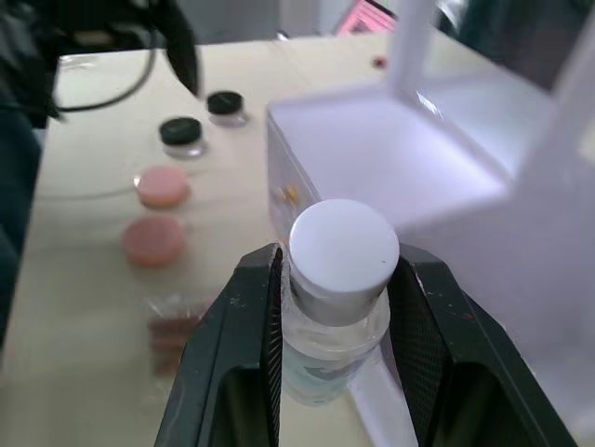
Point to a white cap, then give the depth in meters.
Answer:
(343, 250), 0.076 meters

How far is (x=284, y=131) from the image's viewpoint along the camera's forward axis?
0.904ft

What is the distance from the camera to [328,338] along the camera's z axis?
88 millimetres

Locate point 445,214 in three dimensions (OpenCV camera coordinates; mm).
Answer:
(86, -3, 212)

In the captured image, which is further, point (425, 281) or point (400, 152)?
point (400, 152)

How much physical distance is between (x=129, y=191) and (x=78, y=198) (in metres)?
0.05

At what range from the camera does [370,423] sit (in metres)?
0.23

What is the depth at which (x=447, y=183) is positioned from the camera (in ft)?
0.76

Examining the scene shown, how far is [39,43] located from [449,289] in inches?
9.81

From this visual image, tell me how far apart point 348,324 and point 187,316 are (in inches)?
9.18

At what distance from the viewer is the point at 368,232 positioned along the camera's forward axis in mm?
79

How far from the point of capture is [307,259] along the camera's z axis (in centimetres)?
7.4

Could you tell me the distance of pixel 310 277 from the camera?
0.07 meters

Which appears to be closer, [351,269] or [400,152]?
[351,269]

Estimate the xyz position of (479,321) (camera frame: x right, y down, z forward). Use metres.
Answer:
(0.032, 0.018, 0.064)

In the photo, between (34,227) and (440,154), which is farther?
(34,227)

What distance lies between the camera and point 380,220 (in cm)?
8.2
